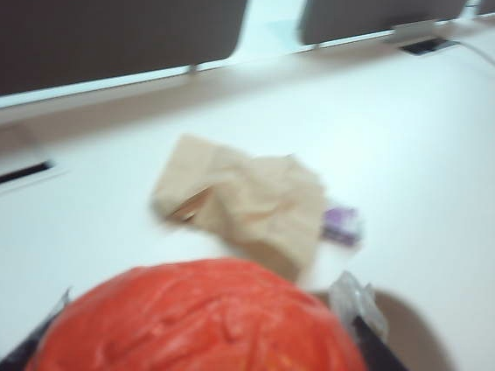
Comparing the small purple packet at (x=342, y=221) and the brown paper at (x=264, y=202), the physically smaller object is the small purple packet.
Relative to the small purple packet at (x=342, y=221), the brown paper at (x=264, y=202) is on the left in the image.
